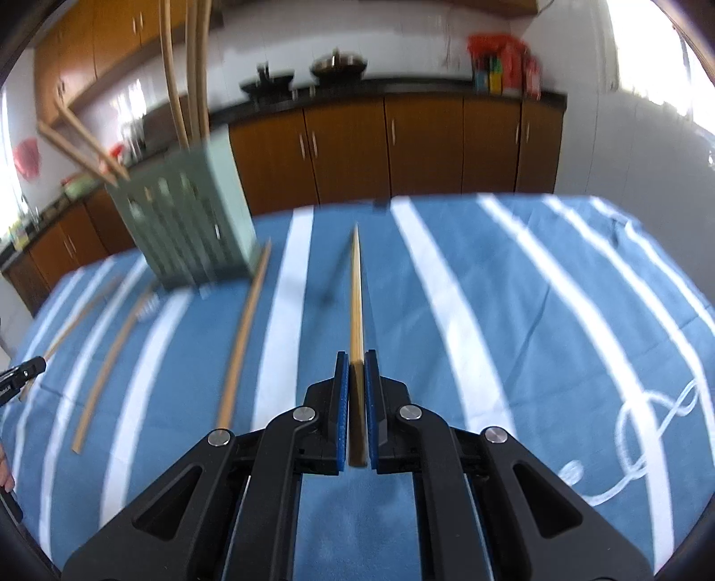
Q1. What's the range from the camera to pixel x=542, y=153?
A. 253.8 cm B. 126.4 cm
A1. B. 126.4 cm

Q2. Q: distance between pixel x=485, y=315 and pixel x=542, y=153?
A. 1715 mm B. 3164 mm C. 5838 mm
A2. A. 1715 mm

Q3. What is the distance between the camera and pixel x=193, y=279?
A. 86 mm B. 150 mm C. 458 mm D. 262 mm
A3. D. 262 mm

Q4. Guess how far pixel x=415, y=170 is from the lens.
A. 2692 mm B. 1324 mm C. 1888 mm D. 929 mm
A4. B. 1324 mm

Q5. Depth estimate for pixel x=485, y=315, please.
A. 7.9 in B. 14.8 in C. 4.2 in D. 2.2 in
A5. A. 7.9 in

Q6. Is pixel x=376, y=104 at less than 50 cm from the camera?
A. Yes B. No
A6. B. No

